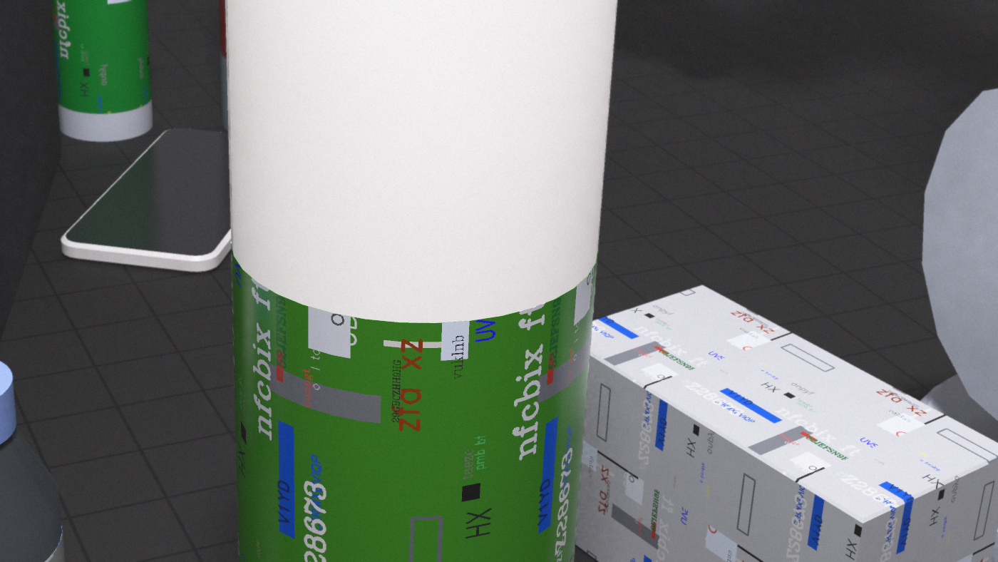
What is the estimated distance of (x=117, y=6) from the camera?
0.85 m

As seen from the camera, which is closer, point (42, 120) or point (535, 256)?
point (535, 256)

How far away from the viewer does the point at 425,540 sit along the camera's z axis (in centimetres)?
39.9

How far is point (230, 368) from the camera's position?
2.196 ft

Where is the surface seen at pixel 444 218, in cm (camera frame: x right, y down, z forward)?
(-1.2, -1.3, 36.4)

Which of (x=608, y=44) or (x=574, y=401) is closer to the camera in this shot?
(x=608, y=44)

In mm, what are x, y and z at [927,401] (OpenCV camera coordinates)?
(150, 42, 601)

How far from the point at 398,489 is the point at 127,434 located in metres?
0.26

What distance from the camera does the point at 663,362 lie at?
536mm

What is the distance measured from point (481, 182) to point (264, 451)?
0.09 metres

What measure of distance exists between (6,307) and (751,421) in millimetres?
334

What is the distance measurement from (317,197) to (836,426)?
8.08 inches

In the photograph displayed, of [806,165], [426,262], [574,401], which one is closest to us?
[426,262]

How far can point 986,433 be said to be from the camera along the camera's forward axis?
58.1cm

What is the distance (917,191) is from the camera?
866mm

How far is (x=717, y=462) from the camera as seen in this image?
1.649 ft

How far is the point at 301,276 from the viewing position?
37.7cm
